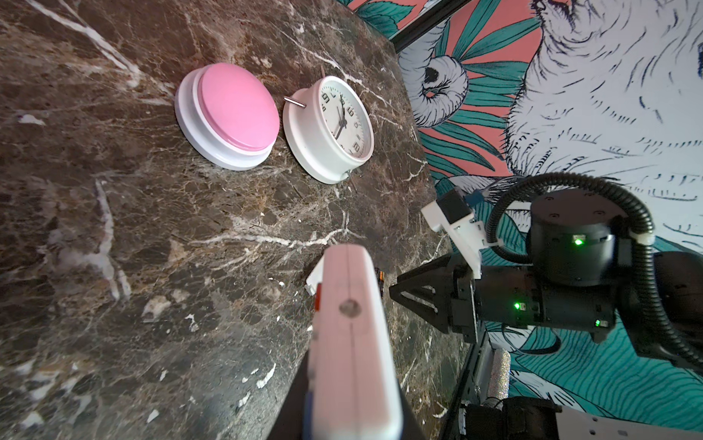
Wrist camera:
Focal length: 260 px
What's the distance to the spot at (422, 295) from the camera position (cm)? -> 33.0 centimetres
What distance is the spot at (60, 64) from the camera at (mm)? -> 151 millimetres
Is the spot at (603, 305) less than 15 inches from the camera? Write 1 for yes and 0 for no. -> 1
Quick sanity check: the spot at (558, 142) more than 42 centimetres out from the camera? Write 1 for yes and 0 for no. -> 1
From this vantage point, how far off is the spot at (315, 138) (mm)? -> 271 millimetres
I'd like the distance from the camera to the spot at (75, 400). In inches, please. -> 5.2 inches
